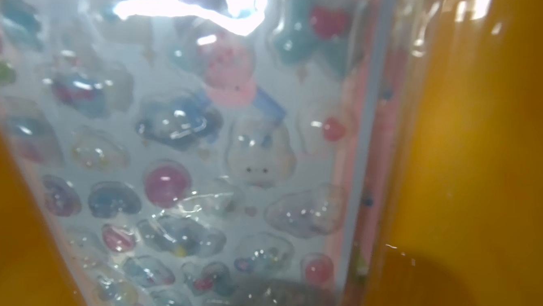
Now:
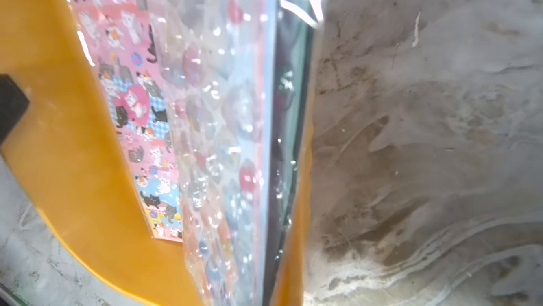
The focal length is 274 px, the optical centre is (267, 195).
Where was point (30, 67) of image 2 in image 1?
moved
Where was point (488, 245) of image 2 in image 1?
out of view
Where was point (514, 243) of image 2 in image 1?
out of view
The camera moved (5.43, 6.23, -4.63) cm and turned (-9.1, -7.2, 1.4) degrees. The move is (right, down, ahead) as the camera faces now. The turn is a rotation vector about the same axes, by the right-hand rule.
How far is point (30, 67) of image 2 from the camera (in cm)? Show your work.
Same point in image 1: it moved, so can't triangulate
Depth by eye ≈ 14.2 cm
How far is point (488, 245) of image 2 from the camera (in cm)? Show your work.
Same point in image 1: out of view, so can't triangulate
Depth by eye ≈ 14.2 cm
